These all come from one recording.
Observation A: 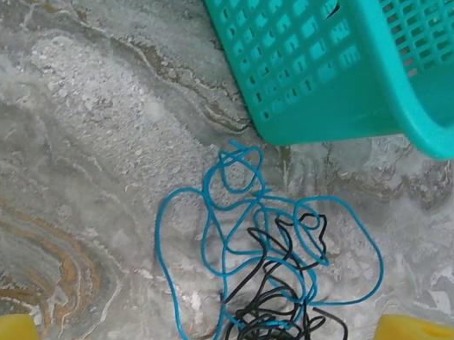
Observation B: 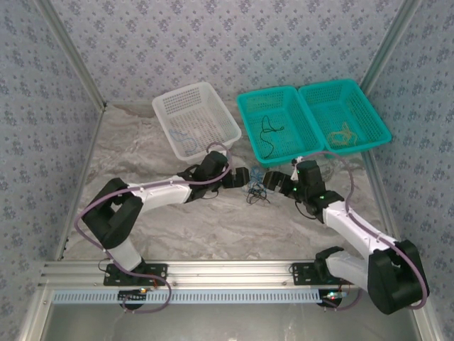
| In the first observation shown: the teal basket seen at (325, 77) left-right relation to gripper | Right. |
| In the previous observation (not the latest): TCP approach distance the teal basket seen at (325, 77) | 9.4 centimeters. |
